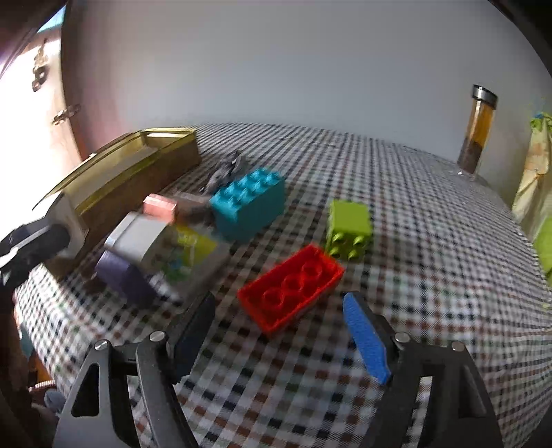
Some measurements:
> Which is closest to the camera between pixel (281, 228) and pixel (218, 358)?
A. pixel (218, 358)
B. pixel (281, 228)
A. pixel (218, 358)
> Quick one: depth of pixel (195, 139)?
A. 26.4 centimetres
B. 170.7 centimetres
C. 91.7 centimetres
D. 49.2 centimetres
A. 26.4 centimetres
> Of the two, pixel (189, 273) and pixel (442, 268), which is closest to the camera?
A. pixel (442, 268)
B. pixel (189, 273)
B. pixel (189, 273)
